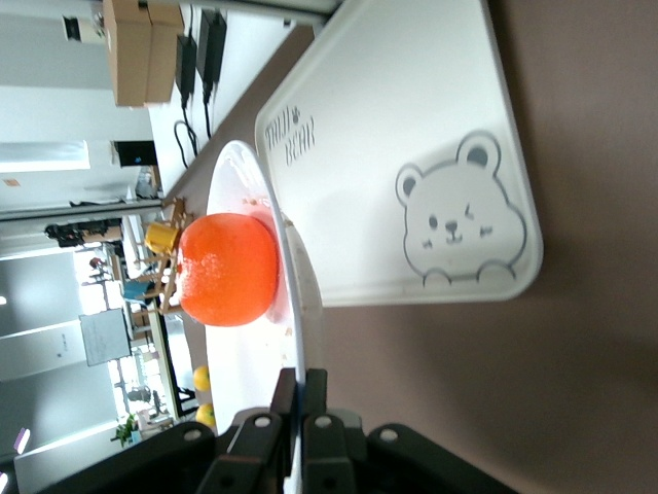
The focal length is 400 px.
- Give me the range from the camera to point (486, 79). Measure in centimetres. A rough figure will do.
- Approximately 25 centimetres.
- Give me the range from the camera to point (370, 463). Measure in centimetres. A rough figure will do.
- Approximately 11 centimetres.
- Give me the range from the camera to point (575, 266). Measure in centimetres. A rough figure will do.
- Approximately 22 centimetres.
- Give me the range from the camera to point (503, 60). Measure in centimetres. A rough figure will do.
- Approximately 24 centimetres.
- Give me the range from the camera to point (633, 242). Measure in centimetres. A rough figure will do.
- Approximately 20 centimetres.
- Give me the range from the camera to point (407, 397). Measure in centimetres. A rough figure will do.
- Approximately 37 centimetres.
